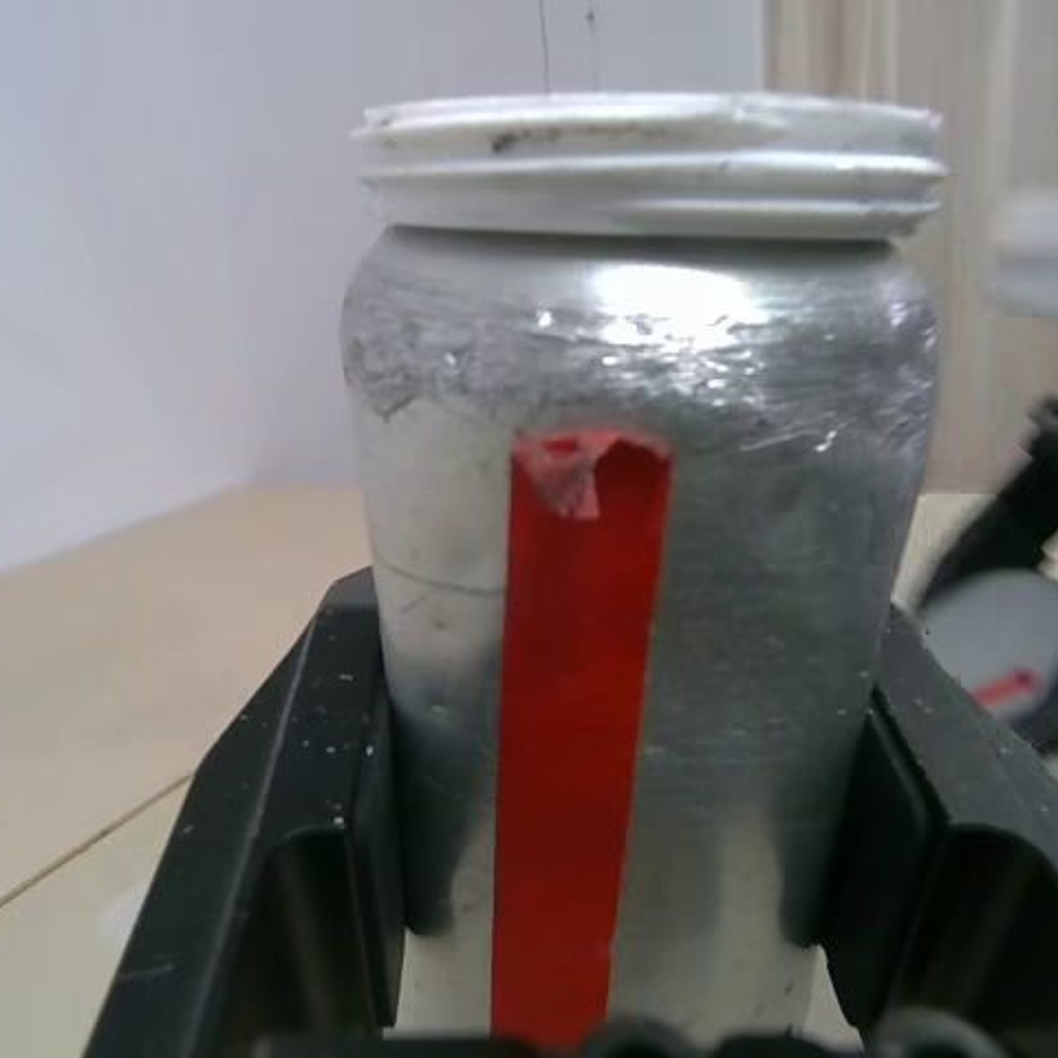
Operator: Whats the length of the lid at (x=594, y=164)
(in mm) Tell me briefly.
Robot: About 40mm, I think.
